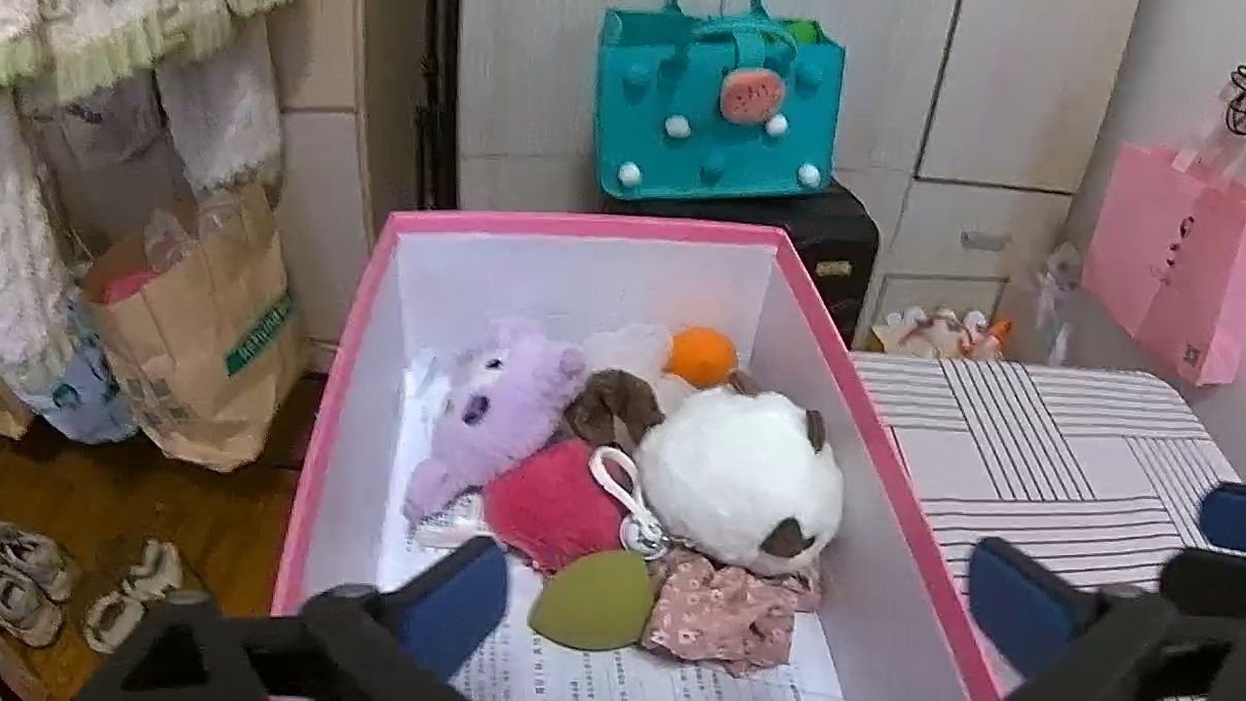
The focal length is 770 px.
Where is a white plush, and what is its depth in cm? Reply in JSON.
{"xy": [740, 479], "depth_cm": 29.0}
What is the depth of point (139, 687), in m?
0.06
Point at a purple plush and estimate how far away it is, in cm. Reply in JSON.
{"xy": [494, 402], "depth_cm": 31.2}
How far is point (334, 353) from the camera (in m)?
1.27
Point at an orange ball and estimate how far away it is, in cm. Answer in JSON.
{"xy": [704, 353], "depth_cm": 40.4}
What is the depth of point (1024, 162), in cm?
121.4
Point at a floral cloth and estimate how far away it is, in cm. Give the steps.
Pixel: (725, 608)
Opposite edges: (717, 666), (743, 568)
Size in pixels = √((743 − 717)² + (666 − 568)²) = 101 px
Actual size ≈ 4.1 cm
Distance = focal length × actual size / size in pixels = 770 × 4.1 / 101 = 31.3 cm
